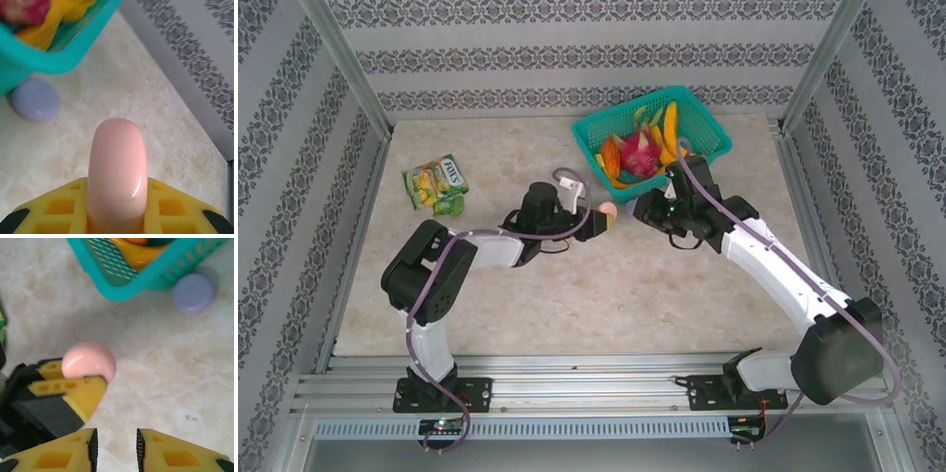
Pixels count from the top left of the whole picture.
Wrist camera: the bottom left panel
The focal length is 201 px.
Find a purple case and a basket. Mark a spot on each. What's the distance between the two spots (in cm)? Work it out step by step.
Purple case: pixel (193, 292), depth ≈ 23.3 cm
Basket: pixel (121, 286), depth ≈ 18.8 cm
Difference in the image plane ≈ 8.6 cm
Depth difference = 23.3 − 18.8 = 4.5 cm
Total distance = √(difference in the image plane² + depth difference²) = √(8.6² + 4.5²) = 9.7 cm
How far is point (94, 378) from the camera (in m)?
0.174
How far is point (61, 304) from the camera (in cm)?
39.0
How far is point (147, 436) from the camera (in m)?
0.080
